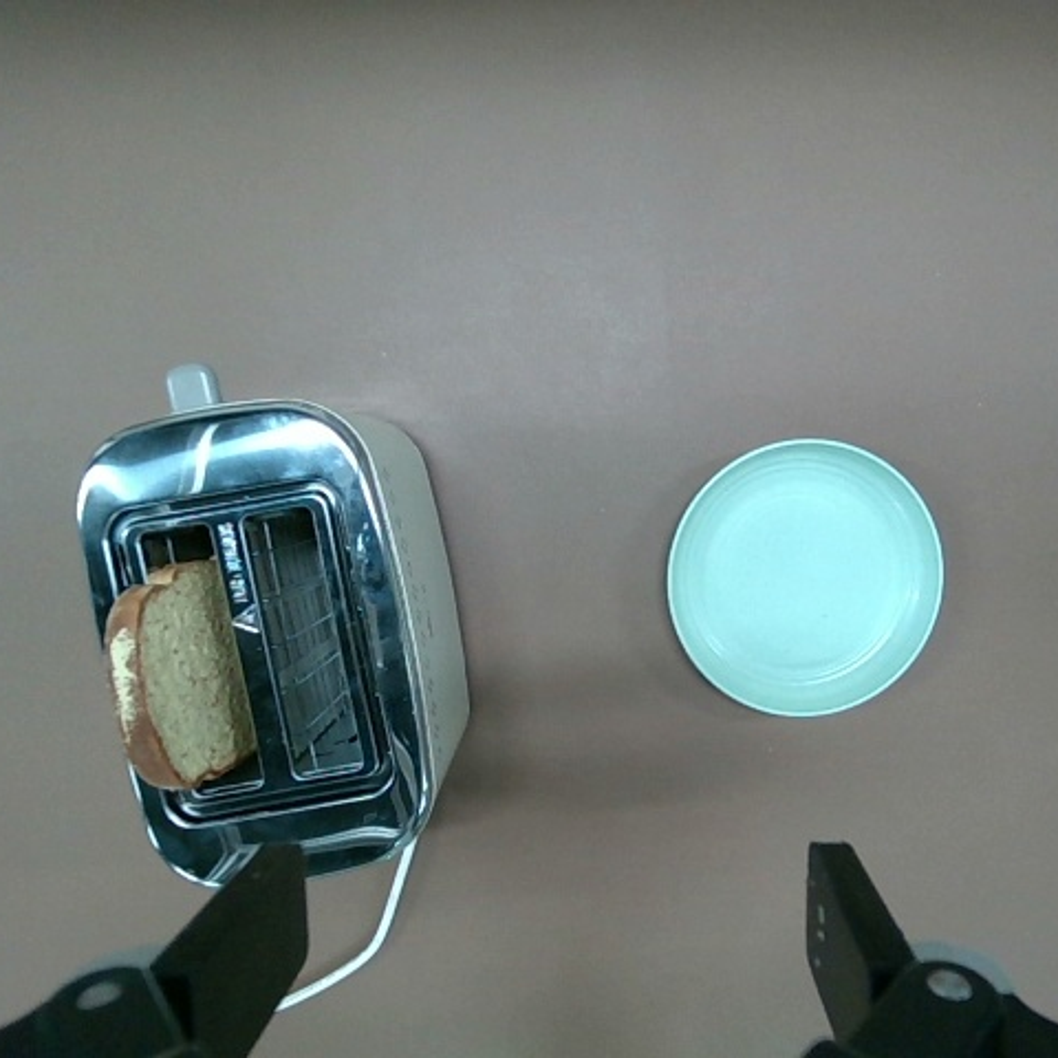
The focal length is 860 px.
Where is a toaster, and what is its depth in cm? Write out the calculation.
Pixel: (309, 501)
Edges: (231, 401), (332, 871)
Size in the image = sqrt((332 - 231)^2 + (871 - 401)^2) = 481 px
Real size: about 24.6 cm
Distance = focal length * real size / size in the image = 860 * 24.6 / 481 = 44.0 cm
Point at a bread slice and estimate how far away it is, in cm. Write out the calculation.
Pixel: (173, 655)
Edges: (153, 573), (199, 784)
Size in the image = sqrt((199 - 153)^2 + (784 - 573)^2) = 216 px
Real size: about 10.5 cm
Distance = focal length * real size / size in the image = 860 * 10.5 / 216 = 41.8 cm
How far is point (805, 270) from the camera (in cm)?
60.8
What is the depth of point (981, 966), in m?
0.662
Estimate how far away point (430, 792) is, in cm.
45.0
